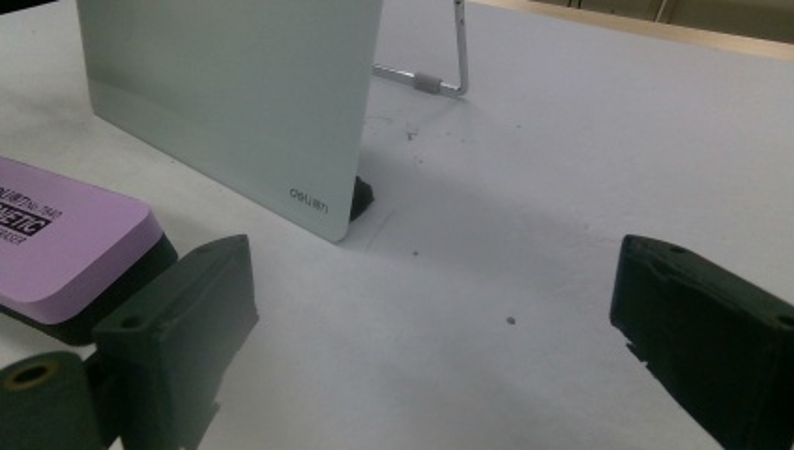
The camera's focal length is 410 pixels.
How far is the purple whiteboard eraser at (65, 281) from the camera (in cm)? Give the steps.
Physical size ≈ 5.6 cm
Edges: (49, 332), (95, 187)
Size in the image = √((95 − 49)² + (332 − 187)²) = 152 px
Distance from the camera = focal length × physical size / size in the image = 410 × 5.6 / 152 = 15.1 cm
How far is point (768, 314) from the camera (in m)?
0.063
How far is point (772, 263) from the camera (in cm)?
16.2
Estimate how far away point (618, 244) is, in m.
0.171
